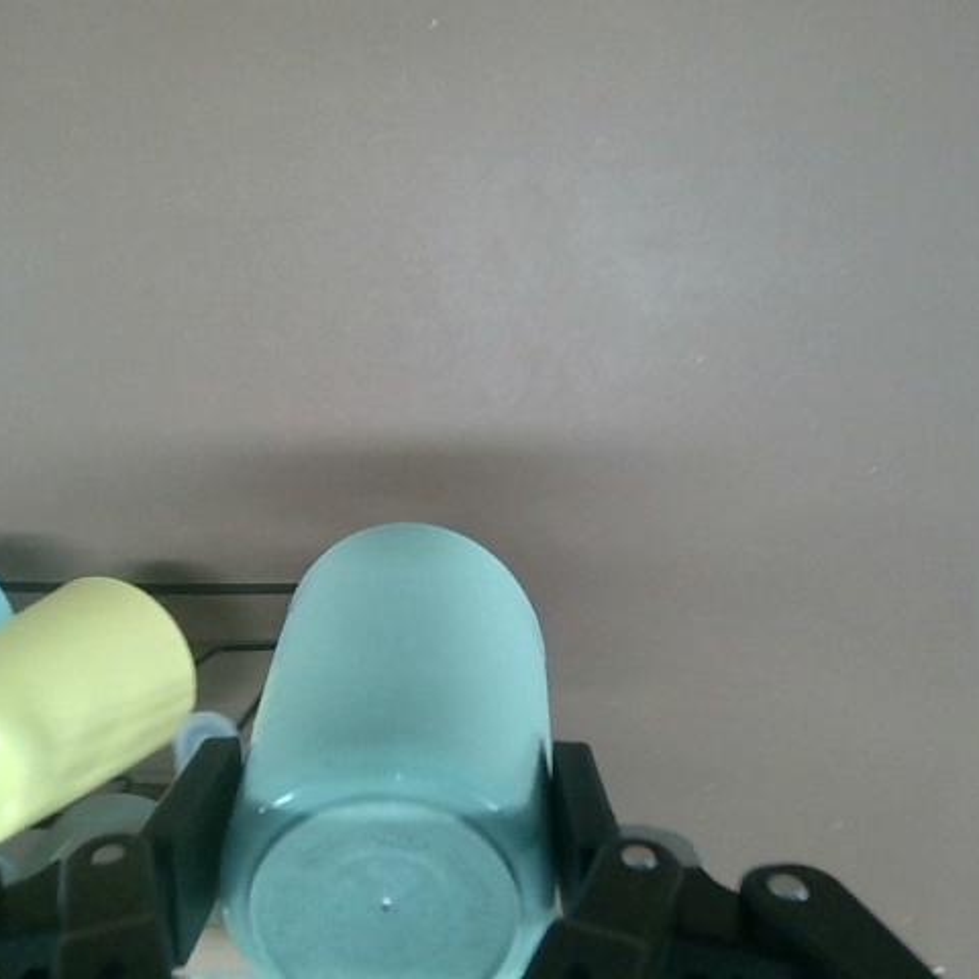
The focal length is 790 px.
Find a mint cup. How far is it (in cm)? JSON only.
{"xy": [390, 757], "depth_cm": 12.9}
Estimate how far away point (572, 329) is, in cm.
36.4
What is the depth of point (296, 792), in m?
0.127
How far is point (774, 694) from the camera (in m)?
0.389
